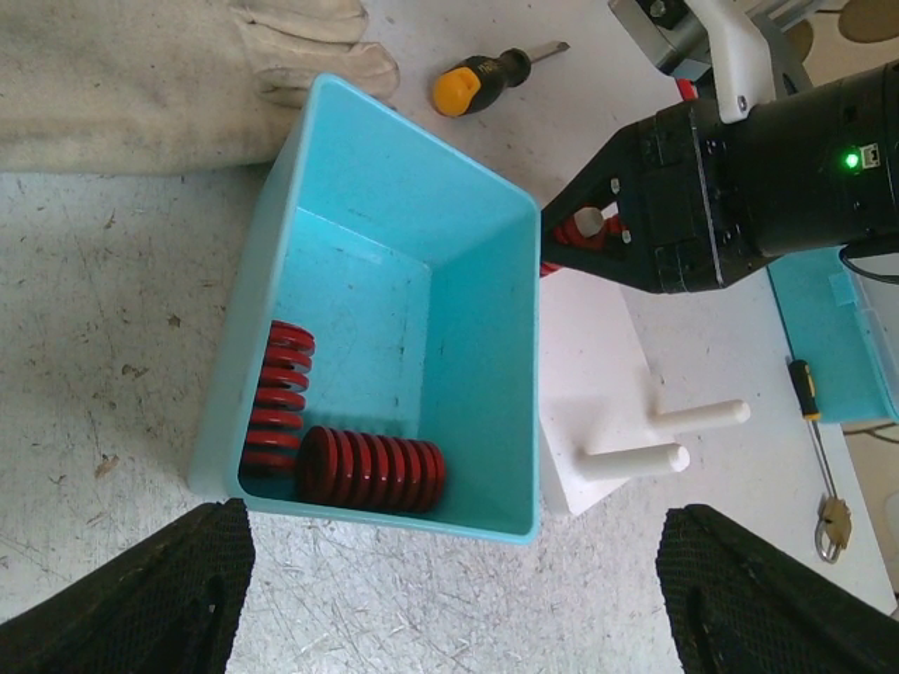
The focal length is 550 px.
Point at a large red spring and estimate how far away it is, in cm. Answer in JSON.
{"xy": [276, 420], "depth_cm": 18.4}
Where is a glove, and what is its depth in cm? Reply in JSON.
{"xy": [117, 84], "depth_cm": 19.0}
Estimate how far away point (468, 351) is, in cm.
24.4
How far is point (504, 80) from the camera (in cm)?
34.1
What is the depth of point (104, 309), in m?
0.19
